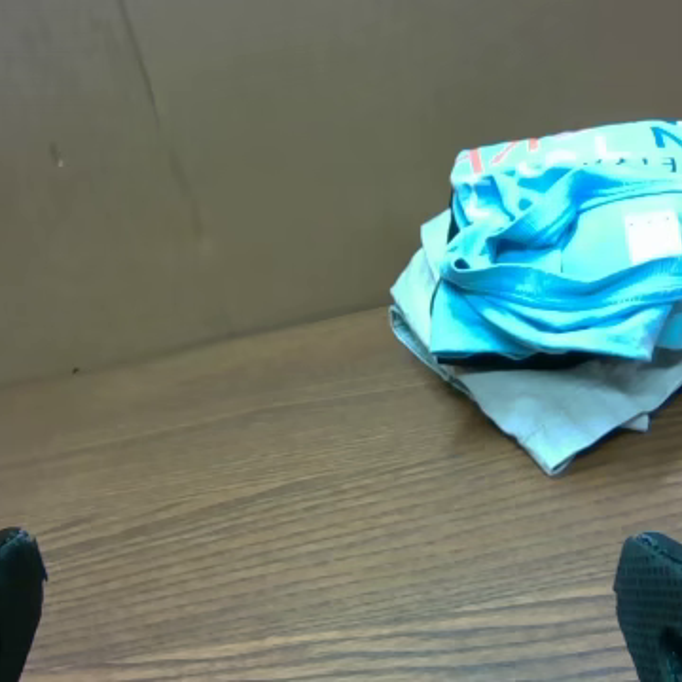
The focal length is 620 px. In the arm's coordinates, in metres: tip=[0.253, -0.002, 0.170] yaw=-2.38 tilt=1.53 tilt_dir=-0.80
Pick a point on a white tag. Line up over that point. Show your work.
White tag: at (650, 228)
Going straight down, the gripper lands: below the picture
Offset right in the picture ≈ 0.162 m
Offset up in the picture ≈ 0.254 m
Picture right, in the arm's axes = (cos(yaw), sin(yaw)) = (cos(-2.38), sin(-2.38)) = (-0.724, -0.690)
Picture up, in the arm's axes = (-sin(yaw), cos(yaw)) = (0.690, -0.724)
Move = offset right × picture right + offset up × picture up = 0.162 × (-0.724, -0.690) + 0.254 × (0.690, -0.724) = (0.058, -0.296) m
Goal = tip + move = (0.253, -0.002) + (0.058, -0.296) = (0.311, -0.298) m
Distance to move = √(0.058² + (-0.296)²) = 0.302 m
Lined up to begin with (within 0.02 m)? 0.302 ≥ 0.02, so no
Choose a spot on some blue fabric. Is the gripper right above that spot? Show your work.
Blue fabric: at (550, 290)
Going straight down, the gripper lands: below the picture
Offset right in the picture ≈ 0.106 m
Offset up in the picture ≈ 0.251 m
Picture right, in the arm's axes = (cos(yaw), sin(yaw)) = (cos(-2.38), sin(-2.38)) = (-0.724, -0.690)
Picture up, in the arm's axes = (-sin(yaw), cos(yaw)) = (0.690, -0.724)
Move = offset right × picture right + offset up × picture up = 0.106 × (-0.724, -0.690) + 0.251 × (0.690, -0.724) = (0.096, -0.255) m
Goal = tip + move = (0.253, -0.002) + (0.096, -0.255) = (0.349, -0.257) m
Distance to move = √(0.096² + (-0.255)²) = 0.272 m
Lined up (within 0.02 m)? 0.272 ≥ 0.02, so no
